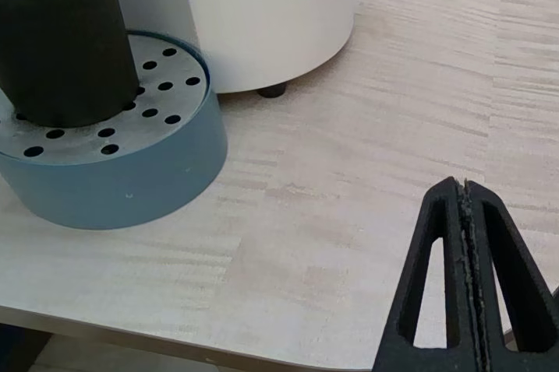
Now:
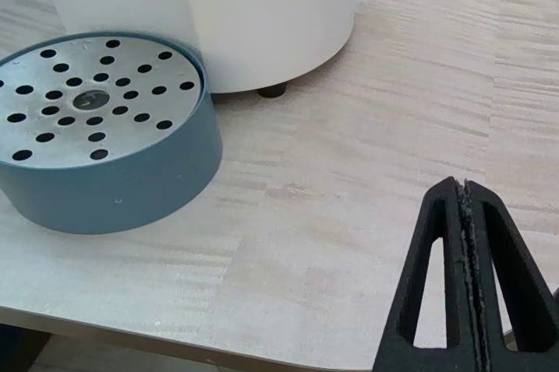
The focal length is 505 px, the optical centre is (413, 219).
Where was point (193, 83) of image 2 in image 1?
[199, 79]
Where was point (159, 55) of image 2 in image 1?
[163, 52]
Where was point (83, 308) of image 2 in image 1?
[83, 307]
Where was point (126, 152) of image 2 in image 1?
[127, 152]
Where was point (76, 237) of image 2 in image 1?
[76, 237]
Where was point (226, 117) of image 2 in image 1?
[227, 117]
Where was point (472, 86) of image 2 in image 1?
[471, 86]
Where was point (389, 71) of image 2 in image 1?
[389, 71]
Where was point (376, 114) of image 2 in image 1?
[376, 113]
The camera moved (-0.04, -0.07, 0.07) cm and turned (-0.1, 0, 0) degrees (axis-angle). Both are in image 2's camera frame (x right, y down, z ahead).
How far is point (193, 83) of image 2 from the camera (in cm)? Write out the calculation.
In image 1: (199, 79)
Lens distortion: small
Without the rotation = (199, 79) rotated by (0.1, 0, 0) degrees = (199, 78)
Disparity in x = 199 - 193 = 6 px, too small to triangulate
Depth by eye ≈ 28.6 cm
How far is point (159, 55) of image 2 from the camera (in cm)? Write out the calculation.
In image 1: (163, 52)
Lens distortion: small
Without the rotation = (163, 52) rotated by (0.1, 0, 0) degrees = (163, 51)
Disparity in x = 163 - 159 = 4 px, too small to triangulate
Depth by eye ≈ 30.1 cm
